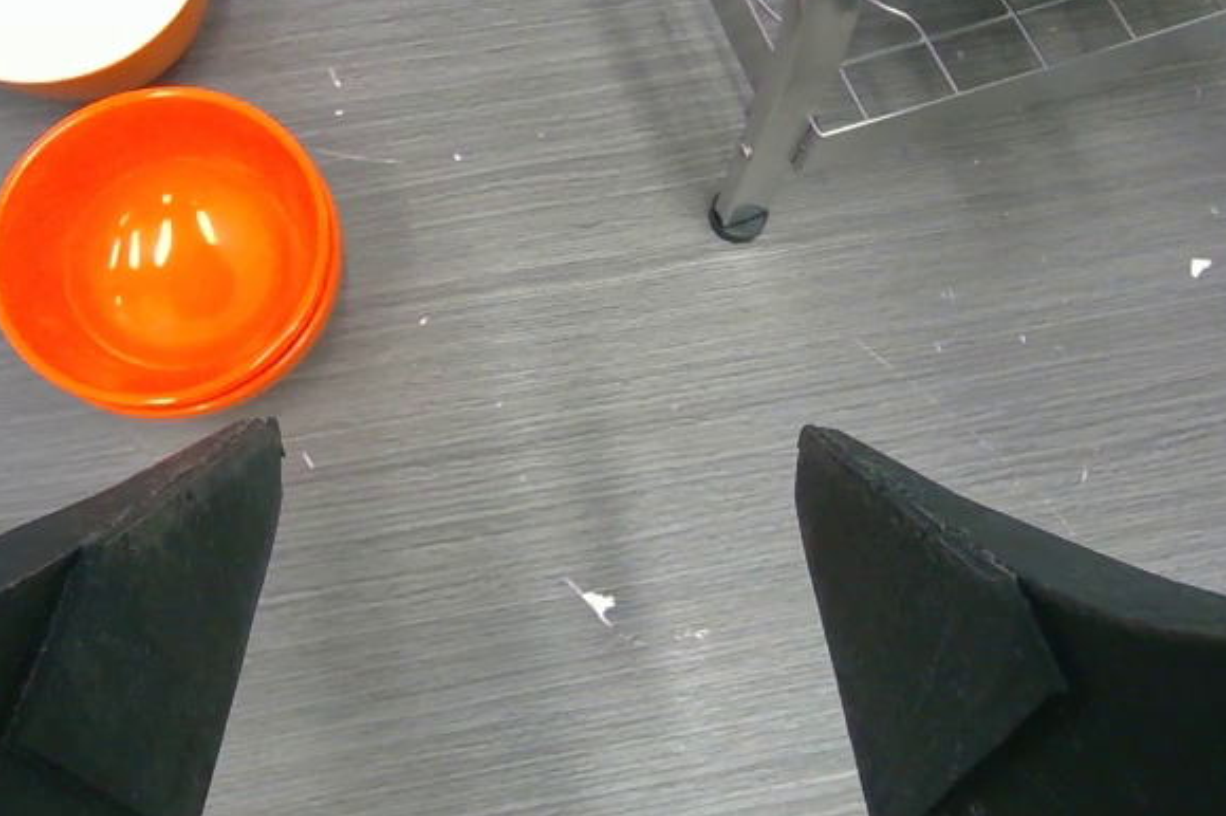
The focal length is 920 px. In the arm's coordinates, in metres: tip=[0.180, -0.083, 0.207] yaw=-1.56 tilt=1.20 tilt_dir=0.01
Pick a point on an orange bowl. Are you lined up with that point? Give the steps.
Orange bowl: pixel (161, 239)
Where the gripper would land if lowered straight down: (538, 554)
Offset right in the image ≈ -0.134 m
Offset up in the image ≈ 0.104 m
Image right, in the arm's axes = (cos(yaw), sin(yaw)) = (cos(-1.56), sin(-1.56)) = (0.011, -1.000)
Image up, in the arm's axes = (-sin(yaw), cos(yaw)) = (1.000, 0.011)
Move = offset right · image right + offset up · image up = -0.134 · (0.011, -1.000) + 0.104 · (1.000, 0.011) = (0.103, 0.135) m
Goal = tip + move = (0.180, -0.083) + (0.103, 0.135) = (0.283, 0.052) m
Distance to move = √(0.103² + 0.135²) = 0.170 m
Lined up (within 0.02 m)? 0.170 ≥ 0.02, so no
